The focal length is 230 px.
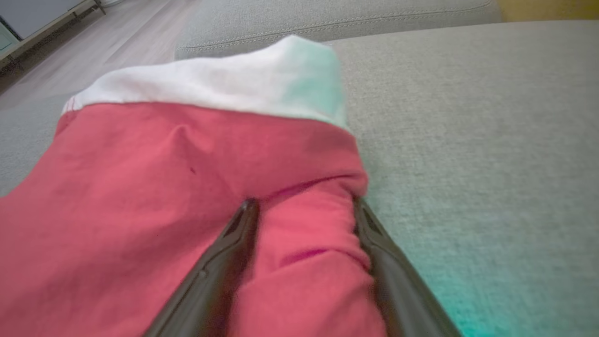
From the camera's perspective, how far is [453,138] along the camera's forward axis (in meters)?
0.12

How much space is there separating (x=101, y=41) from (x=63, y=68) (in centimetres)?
34.2

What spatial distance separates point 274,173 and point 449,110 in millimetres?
110

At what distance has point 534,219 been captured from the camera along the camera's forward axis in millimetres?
88

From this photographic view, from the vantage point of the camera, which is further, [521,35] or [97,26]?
[97,26]

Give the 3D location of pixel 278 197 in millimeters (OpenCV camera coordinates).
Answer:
(-9, 4, 97)

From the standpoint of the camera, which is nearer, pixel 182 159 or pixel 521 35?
pixel 182 159

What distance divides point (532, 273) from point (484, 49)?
0.584ft

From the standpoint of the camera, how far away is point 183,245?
0.289 ft

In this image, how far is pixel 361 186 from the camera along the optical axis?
0.318ft

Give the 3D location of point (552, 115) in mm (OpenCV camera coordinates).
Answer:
(137, -39, 118)

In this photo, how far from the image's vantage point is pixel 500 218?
9.0 centimetres

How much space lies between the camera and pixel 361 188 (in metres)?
0.10

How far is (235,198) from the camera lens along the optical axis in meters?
0.10

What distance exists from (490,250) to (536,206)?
3.1 centimetres

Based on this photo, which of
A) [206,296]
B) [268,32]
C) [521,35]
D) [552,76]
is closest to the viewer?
[206,296]

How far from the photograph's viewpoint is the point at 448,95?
0.14m

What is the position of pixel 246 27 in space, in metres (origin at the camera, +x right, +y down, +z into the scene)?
(-0.084, -0.253, 0.358)

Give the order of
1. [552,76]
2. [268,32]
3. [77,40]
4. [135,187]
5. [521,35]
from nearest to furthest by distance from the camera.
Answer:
[135,187], [552,76], [521,35], [268,32], [77,40]

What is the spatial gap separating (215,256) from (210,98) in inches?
2.49

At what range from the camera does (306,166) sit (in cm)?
9.0

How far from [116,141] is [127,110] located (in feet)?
0.06

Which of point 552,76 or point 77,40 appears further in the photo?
point 77,40
